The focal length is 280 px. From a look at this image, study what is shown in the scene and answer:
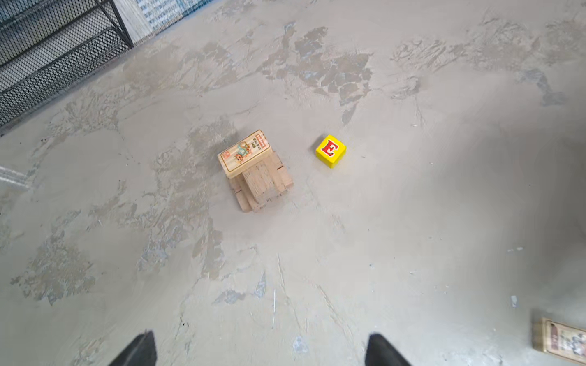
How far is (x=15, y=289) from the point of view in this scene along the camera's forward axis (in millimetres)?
368

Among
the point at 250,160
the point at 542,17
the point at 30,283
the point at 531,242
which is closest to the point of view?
the point at 250,160

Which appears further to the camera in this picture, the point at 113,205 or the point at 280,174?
the point at 113,205

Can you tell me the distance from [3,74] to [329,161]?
55.1 centimetres

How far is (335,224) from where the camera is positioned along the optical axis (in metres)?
0.358

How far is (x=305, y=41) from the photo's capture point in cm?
44.6

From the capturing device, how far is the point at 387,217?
0.356 meters

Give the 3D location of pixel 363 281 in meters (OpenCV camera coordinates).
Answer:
(0.078, 0.105, 0.338)

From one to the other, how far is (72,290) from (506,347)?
1.701 feet

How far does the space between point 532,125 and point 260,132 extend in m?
0.336

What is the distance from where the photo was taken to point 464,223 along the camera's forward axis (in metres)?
0.348

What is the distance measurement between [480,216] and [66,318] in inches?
21.10

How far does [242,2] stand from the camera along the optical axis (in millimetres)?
487

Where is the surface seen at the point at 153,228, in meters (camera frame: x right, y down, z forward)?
(-0.200, 0.060, 0.377)

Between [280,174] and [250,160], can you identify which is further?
[280,174]

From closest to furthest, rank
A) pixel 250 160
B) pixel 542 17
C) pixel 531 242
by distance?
pixel 250 160
pixel 531 242
pixel 542 17

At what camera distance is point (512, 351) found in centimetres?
31.1

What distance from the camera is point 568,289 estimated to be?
32.3 cm

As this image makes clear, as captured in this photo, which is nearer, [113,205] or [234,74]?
[113,205]

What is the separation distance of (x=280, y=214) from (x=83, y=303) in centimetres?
29.0

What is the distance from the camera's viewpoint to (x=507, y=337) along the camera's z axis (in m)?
0.314

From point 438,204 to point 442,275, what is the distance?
0.248 ft

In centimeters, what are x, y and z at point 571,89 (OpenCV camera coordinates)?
(34.3, -11.1, 38.3)
